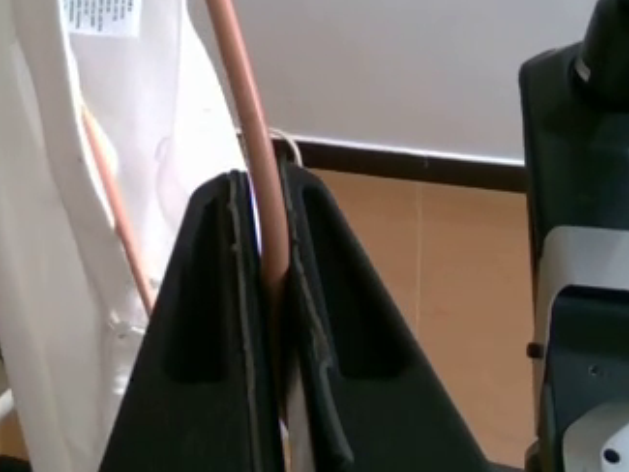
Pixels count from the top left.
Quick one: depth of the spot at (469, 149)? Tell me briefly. 159 cm.
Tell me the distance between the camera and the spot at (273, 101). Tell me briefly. Depth: 163 cm.
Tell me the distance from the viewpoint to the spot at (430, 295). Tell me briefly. Roughly 152 cm from the viewpoint.
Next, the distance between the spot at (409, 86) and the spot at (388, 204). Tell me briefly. The distance is about 33 cm.
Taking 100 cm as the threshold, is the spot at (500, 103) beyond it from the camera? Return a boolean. true
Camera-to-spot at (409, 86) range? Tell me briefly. I'd estimate 150 cm.
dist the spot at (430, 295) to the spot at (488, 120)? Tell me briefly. About 43 cm.
